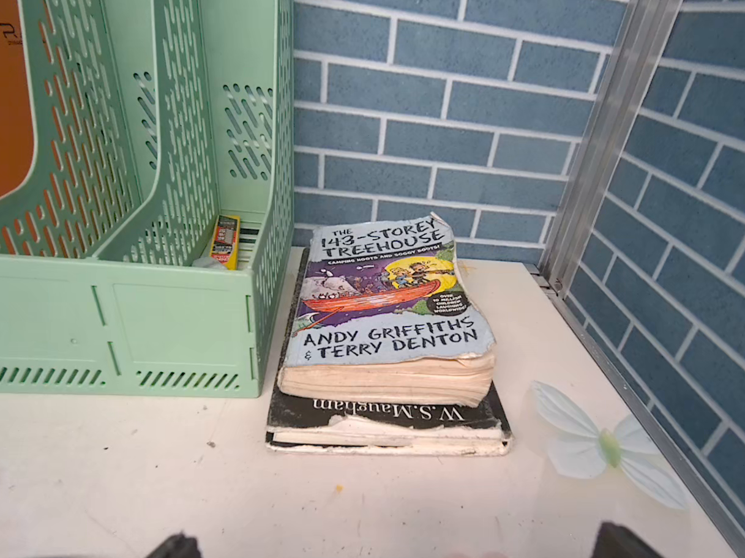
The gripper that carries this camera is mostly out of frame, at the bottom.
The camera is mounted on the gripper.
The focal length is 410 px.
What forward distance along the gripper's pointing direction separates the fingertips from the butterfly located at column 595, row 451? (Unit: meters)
0.153 meters in the pointing direction.

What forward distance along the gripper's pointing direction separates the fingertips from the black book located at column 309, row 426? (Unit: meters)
0.128 meters in the pointing direction.

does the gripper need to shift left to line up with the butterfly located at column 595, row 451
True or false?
False.

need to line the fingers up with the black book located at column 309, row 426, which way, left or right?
Left, no doubt.

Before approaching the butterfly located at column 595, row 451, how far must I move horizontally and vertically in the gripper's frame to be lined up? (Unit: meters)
To line the gripper up with the butterfly located at column 595, row 451 in its own frame, it should move 0.141 meters to the right and 0.119 meters down.

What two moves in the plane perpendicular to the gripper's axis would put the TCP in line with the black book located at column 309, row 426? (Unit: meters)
It's 0.048 meters to the left and 0.079 meters down.

